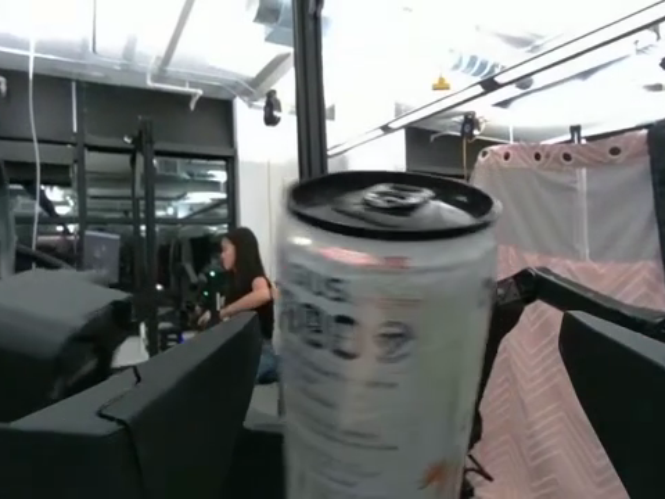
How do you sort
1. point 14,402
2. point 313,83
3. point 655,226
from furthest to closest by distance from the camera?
1. point 655,226
2. point 313,83
3. point 14,402

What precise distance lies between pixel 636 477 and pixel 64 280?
0.611 feet

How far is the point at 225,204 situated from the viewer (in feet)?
13.84

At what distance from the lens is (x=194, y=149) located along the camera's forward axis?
4.18 m

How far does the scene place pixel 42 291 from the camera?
0.16 meters

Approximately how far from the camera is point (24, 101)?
3.83 meters

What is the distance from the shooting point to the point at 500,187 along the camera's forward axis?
140.9cm

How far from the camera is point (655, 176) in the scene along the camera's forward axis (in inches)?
49.28

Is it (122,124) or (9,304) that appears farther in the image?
(122,124)

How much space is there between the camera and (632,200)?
4.063 ft

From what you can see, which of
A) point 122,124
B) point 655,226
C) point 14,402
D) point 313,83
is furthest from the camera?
point 122,124

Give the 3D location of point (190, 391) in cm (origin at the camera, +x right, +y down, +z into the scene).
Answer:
(-2.3, 2.4, 7.6)

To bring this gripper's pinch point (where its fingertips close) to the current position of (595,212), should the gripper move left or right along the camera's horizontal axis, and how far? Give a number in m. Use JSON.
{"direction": "right", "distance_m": 0.771}

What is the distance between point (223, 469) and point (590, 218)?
145.0cm

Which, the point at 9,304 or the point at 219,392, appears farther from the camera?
the point at 9,304

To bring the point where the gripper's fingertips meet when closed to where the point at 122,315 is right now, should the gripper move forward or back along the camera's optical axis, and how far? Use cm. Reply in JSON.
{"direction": "forward", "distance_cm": 6.7}

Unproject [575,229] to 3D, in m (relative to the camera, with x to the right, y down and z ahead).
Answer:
(0.742, -0.061, 1.307)

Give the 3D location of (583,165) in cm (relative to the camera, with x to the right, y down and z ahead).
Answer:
(76.0, -25.3, 129.3)

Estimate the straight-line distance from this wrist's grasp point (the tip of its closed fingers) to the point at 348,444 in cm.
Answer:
3.4

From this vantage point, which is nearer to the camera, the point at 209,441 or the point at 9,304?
the point at 209,441

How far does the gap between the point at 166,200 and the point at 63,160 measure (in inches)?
32.52

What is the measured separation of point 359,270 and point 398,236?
0.040ft

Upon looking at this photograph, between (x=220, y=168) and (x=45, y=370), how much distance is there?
4298 millimetres

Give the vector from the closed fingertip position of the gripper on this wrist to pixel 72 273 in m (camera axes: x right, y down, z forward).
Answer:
(-0.120, -0.011, 0.074)

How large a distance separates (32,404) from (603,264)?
144.8 cm

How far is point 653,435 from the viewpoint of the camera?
72 millimetres

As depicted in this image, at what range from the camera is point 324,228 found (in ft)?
0.36
